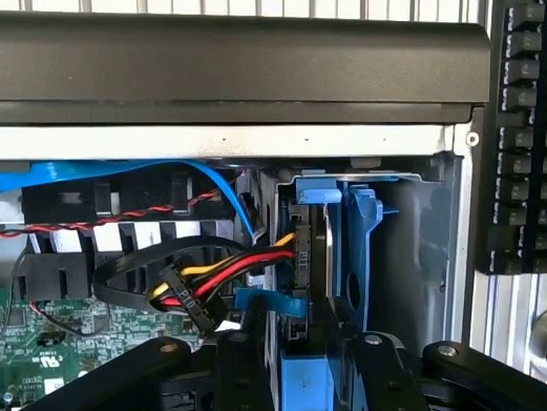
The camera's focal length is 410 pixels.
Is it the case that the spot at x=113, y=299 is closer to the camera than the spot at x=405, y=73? no
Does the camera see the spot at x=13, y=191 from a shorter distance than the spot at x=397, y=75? no
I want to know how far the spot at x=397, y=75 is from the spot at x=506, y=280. 28.8 cm
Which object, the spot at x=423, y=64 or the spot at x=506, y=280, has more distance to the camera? the spot at x=506, y=280
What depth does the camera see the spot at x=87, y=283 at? 21.7 cm
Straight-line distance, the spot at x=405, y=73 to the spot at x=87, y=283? 18.4 cm
